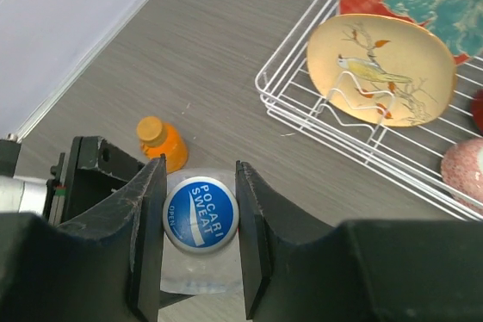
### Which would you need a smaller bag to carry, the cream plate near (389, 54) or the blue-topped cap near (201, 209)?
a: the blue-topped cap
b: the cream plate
a

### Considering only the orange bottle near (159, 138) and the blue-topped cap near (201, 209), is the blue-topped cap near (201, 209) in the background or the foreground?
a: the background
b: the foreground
b

